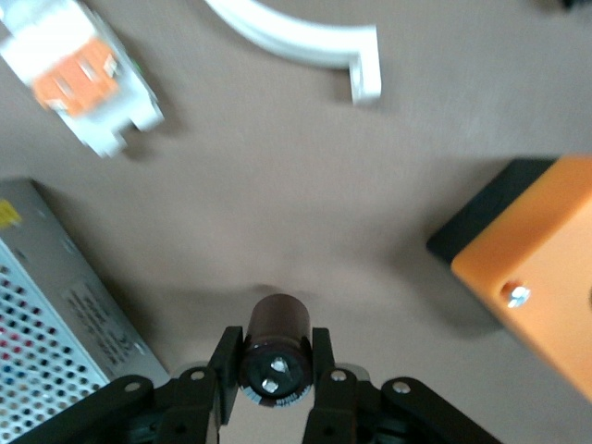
Prompt: Let me know whether the small dark cylindrical capacitor exceeds 0.04 m in width.
Response: no

Prompt: Estimate how far from the lens the small dark cylindrical capacitor is.
Response: From the lens, the small dark cylindrical capacitor is about 0.136 m away.

Prompt: How long is it, the small dark cylindrical capacitor?
Response: In real life, the small dark cylindrical capacitor is about 0.050 m long.

